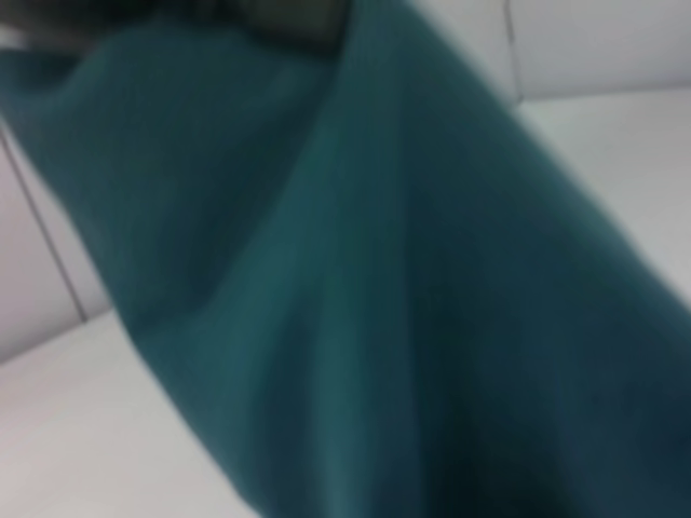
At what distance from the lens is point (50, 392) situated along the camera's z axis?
51.5cm

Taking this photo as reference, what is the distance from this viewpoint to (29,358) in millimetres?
593

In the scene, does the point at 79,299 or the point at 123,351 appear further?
the point at 79,299

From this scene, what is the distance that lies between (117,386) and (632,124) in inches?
26.02

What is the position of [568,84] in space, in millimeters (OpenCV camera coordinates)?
(337, -275, 1026)

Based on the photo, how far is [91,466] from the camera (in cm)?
40.3

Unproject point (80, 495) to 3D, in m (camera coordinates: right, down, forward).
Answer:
(-0.155, 0.134, 0.378)

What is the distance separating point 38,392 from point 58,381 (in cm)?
1.7

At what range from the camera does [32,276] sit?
0.622 m

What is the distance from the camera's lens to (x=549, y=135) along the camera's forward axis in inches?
33.77

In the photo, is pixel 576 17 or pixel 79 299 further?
pixel 576 17

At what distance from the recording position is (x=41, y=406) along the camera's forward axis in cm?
49.7

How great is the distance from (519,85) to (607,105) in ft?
0.623

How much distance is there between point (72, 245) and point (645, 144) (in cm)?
61.1

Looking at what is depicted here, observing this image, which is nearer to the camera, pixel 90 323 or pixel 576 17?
pixel 90 323

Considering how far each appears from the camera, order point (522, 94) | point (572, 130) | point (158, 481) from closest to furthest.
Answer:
point (158, 481) < point (572, 130) < point (522, 94)

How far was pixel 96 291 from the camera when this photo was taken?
668mm

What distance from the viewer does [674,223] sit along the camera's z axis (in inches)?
20.26

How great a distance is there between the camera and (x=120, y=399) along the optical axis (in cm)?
47.5

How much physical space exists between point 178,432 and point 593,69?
2.757 feet

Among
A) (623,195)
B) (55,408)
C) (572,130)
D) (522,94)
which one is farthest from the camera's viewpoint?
(522,94)

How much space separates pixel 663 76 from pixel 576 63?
132mm

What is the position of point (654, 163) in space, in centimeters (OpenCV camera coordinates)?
(30.1, -9.7, 65.6)
